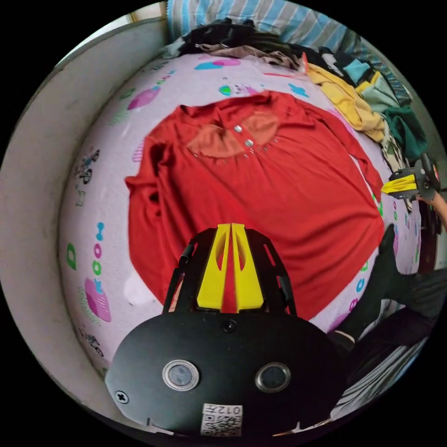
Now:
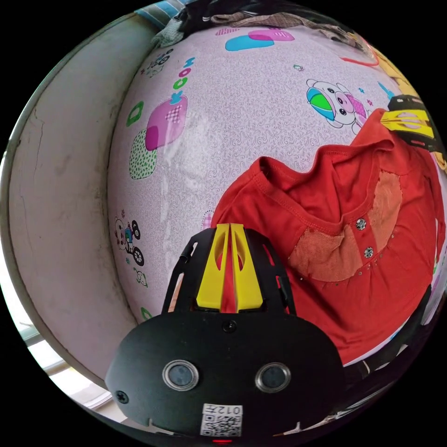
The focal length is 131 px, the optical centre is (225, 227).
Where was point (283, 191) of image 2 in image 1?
[191, 117]
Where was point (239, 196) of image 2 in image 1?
[168, 121]
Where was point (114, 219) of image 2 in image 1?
[82, 156]
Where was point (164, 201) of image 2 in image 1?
[126, 132]
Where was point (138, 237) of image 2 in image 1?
[95, 160]
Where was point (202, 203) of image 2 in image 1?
[149, 128]
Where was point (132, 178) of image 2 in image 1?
[110, 125]
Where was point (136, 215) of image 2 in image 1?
[102, 146]
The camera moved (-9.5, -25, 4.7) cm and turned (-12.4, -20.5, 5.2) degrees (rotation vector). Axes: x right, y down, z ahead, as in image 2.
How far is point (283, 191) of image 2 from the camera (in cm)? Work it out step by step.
Match in image 1: (191, 117)
Lens distortion: too large to triangulate
Estimated depth: about 14.2 cm
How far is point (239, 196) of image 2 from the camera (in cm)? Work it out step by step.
Match in image 1: (168, 121)
Lens distortion: too large to triangulate
Estimated depth: about 16.3 cm
